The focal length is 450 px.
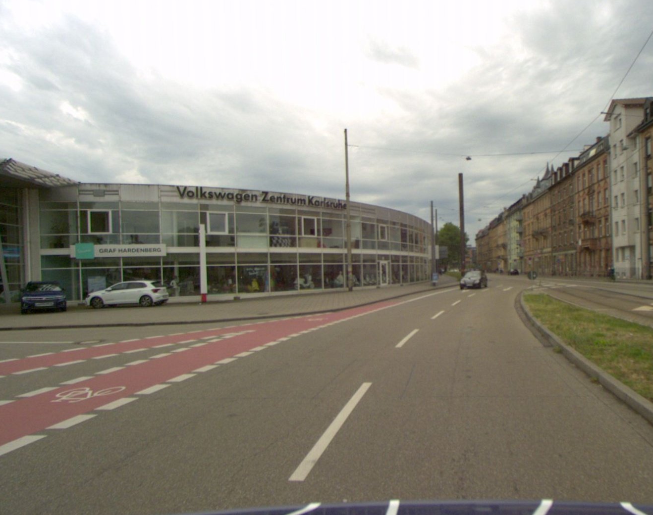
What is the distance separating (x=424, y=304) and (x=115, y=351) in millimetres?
15487

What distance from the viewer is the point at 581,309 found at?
15.3 metres

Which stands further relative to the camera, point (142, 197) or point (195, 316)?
point (142, 197)

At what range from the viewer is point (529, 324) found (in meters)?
12.3

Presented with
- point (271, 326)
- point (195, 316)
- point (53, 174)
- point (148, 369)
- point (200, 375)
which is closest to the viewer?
point (200, 375)

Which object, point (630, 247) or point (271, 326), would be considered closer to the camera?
point (271, 326)

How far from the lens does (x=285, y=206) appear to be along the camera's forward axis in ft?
107

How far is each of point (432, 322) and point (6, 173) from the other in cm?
2307

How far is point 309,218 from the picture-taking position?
33.6 m

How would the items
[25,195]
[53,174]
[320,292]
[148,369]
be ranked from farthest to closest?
[320,292] → [25,195] → [53,174] → [148,369]

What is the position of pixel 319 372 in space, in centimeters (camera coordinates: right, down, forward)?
(-7, 201, 786)

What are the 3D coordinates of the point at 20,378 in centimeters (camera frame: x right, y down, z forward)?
(-566, 231, 942)

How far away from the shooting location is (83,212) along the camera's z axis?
32369 mm

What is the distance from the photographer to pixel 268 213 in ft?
104

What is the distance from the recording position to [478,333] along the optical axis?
11.2m

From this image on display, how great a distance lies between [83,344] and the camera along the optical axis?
1381 cm

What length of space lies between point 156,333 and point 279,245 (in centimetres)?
1724

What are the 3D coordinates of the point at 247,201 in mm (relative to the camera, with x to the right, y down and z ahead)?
(-4906, -3677, 31129)

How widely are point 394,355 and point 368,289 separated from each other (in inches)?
1121

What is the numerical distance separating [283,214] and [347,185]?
531 cm

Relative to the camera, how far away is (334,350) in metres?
10.1

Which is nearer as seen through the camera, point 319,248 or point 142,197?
point 142,197

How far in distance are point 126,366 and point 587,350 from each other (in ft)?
29.9
